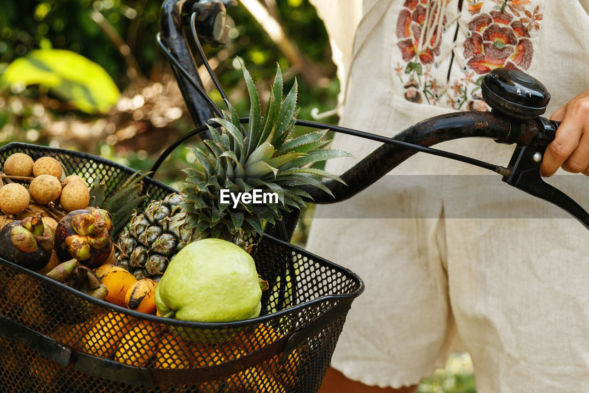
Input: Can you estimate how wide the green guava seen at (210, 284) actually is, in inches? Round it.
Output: About 3 in
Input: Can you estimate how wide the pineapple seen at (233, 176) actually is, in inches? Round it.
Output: About 4 in
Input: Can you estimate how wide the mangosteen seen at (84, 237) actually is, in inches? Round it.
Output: About 2 in
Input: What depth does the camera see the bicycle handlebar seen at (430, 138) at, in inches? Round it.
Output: About 29 in
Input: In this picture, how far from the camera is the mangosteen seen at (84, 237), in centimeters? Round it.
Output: About 67 cm
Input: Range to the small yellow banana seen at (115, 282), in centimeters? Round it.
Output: About 69 cm
